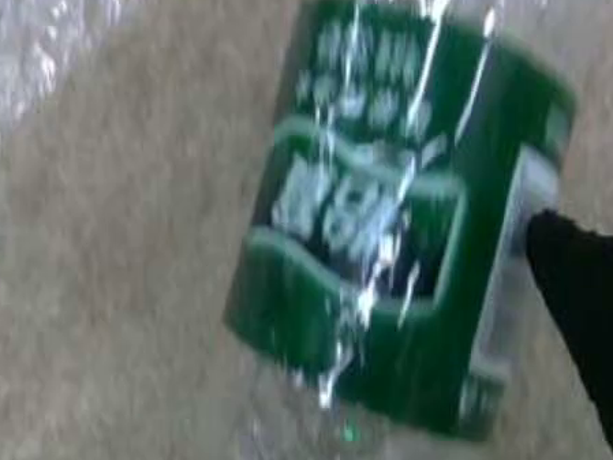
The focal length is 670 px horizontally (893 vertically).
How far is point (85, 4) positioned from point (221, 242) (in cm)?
6.7

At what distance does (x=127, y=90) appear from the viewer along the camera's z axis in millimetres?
181

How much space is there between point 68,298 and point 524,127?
11.6 centimetres

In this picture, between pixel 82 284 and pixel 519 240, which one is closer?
pixel 519 240

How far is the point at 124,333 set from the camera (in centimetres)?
17.0

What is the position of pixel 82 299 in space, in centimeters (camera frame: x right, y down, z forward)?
(-6.0, 1.4, 17.2)

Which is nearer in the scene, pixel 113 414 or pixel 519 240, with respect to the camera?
pixel 519 240

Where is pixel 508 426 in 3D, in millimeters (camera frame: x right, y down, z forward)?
(47, 35, 166)

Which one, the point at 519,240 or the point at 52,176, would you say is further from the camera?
the point at 52,176

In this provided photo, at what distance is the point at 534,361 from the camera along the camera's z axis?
168 millimetres

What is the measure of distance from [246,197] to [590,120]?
0.285ft

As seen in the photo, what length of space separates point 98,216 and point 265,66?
55mm

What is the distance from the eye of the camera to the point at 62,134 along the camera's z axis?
0.589 feet

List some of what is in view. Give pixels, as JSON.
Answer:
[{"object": "bottle", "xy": [400, 208]}]

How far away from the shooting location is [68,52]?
0.602ft

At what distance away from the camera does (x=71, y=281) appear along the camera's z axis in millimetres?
173

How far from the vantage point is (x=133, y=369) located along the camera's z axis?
0.554 ft

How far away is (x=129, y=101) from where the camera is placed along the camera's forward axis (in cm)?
18.1
